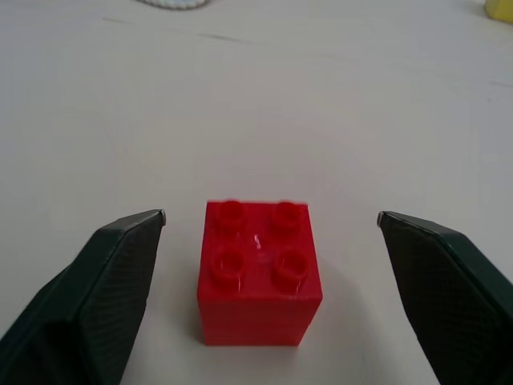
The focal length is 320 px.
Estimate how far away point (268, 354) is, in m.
0.101
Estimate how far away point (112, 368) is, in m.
0.064
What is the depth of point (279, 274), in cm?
8.3
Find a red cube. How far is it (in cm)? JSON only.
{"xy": [260, 292], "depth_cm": 8.2}
